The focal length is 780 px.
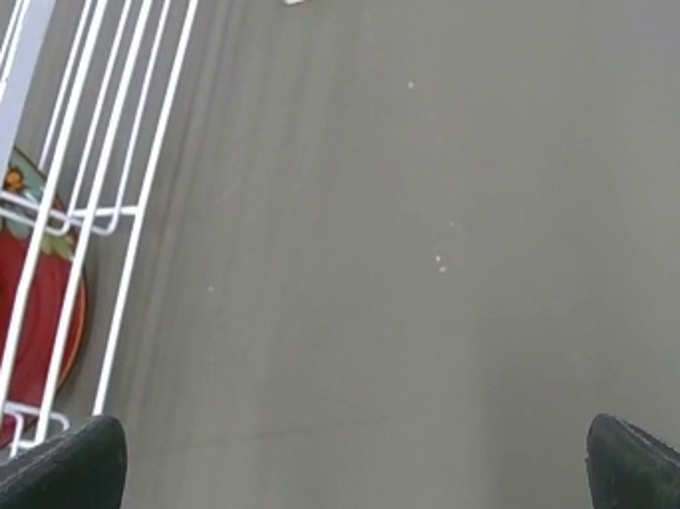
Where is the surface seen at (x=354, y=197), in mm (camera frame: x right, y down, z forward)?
(7, -23, 334)

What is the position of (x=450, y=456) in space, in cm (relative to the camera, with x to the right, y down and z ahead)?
(4.0, 7.3, 27.5)

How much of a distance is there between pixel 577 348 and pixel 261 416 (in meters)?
0.130

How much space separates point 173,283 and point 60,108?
145 mm

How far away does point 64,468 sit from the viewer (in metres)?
0.118

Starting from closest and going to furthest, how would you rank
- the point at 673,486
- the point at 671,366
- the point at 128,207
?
the point at 673,486 → the point at 671,366 → the point at 128,207

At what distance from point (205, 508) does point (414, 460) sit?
0.093m

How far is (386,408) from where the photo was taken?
0.961ft

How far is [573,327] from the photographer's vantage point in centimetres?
27.1

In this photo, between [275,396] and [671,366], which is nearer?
[671,366]

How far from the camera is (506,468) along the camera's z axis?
0.867ft

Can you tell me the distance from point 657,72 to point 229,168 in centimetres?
19.0

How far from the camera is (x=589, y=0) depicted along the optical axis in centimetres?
31.5

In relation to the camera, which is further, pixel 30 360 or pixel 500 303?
pixel 30 360

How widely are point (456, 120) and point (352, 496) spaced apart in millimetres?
156

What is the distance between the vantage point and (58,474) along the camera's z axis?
116 millimetres

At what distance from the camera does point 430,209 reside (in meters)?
0.315

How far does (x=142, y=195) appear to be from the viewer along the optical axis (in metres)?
0.389

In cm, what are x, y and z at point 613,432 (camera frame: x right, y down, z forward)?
(4.8, 3.1, 13.2)

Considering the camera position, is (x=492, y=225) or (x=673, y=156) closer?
(x=673, y=156)

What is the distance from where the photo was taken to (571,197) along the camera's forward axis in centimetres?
28.9

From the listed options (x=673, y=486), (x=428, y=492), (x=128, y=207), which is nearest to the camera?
(x=673, y=486)

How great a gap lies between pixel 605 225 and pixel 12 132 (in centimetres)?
21.2
